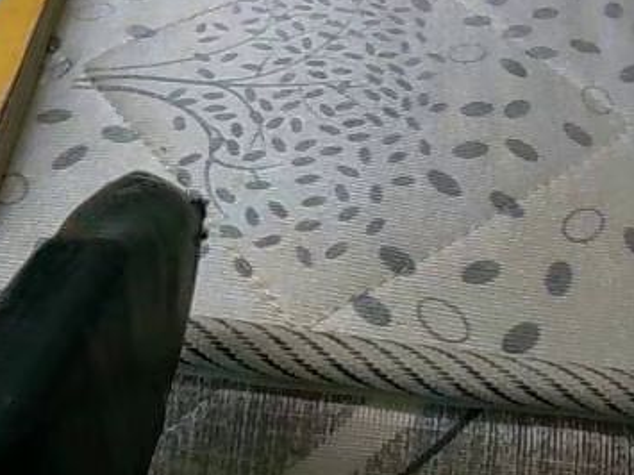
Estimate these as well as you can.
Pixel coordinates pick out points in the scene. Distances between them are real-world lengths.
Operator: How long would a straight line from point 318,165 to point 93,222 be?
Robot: About 3.4 inches
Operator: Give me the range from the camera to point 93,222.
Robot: About 3.3 inches
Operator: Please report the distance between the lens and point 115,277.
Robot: About 2.9 inches
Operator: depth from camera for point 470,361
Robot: About 5.2 inches
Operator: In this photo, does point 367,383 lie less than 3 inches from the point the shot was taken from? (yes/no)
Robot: No
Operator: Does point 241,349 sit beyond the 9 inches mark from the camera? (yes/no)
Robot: No
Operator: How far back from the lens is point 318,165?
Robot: About 6.4 inches
